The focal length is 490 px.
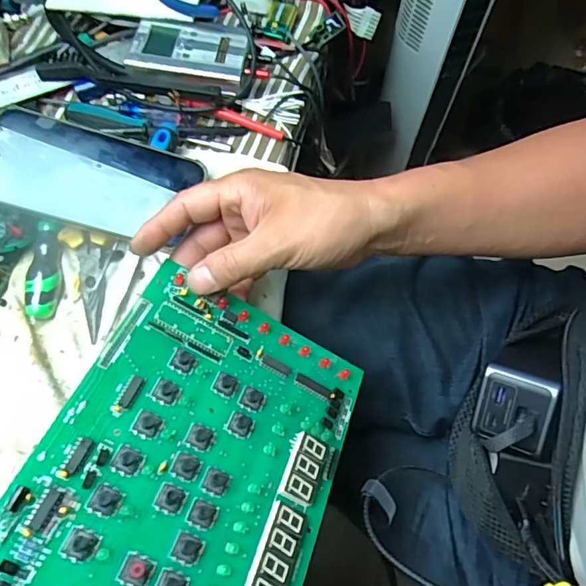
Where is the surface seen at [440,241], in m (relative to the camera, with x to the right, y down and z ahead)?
(0.101, -0.035, 0.340)

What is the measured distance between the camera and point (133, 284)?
0.381 metres

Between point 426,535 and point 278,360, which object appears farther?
point 426,535

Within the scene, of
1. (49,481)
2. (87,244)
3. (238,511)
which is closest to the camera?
(49,481)

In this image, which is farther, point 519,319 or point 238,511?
point 519,319

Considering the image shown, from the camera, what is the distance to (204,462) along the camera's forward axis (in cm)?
28.0

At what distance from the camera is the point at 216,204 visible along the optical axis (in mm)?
308

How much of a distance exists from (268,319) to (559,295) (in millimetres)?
269

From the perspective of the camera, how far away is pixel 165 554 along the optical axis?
251 millimetres

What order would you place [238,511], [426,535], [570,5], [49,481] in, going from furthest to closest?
[570,5] → [426,535] → [238,511] → [49,481]

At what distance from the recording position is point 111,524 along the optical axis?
24.8 cm

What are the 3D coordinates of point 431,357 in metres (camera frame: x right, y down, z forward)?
(0.120, 0.055, 0.426)

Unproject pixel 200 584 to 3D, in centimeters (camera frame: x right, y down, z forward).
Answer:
(-4.7, 14.8, 25.1)

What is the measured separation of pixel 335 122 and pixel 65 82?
1.590 ft

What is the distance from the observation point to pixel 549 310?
42.3 centimetres

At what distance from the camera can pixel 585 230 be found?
1.164ft

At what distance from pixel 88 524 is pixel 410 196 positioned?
0.257m

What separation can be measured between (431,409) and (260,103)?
312 mm

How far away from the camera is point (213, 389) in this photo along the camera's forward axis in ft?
0.989

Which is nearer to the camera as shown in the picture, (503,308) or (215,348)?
(215,348)

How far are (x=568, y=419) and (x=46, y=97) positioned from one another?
491mm

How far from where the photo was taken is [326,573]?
766 millimetres

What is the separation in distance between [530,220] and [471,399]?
0.160 metres
